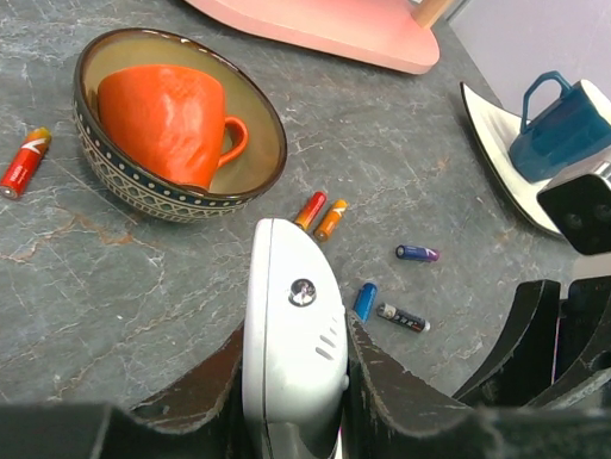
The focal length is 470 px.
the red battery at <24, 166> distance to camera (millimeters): 228
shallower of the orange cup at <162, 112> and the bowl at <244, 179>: orange cup
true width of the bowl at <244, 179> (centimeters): 10.6
